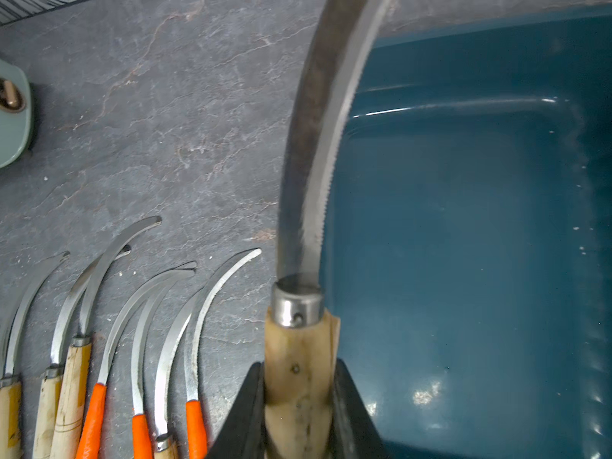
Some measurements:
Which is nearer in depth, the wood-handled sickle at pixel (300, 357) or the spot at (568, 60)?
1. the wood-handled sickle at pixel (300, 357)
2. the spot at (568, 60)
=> 1. the wood-handled sickle at pixel (300, 357)
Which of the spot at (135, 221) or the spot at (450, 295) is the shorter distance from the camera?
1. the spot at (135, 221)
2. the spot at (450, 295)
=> 2. the spot at (450, 295)
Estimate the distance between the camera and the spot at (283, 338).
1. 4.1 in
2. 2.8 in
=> 2. 2.8 in
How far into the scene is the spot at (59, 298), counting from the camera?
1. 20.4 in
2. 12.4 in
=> 2. 12.4 in
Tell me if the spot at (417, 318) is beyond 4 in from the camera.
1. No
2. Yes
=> 2. Yes
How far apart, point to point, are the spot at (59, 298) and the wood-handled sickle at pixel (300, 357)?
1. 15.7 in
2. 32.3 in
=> 1. 15.7 in
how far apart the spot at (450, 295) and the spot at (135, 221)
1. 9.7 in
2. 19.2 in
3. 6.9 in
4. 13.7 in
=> 4. 13.7 in
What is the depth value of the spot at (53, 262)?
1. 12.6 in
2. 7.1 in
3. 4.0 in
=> 1. 12.6 in
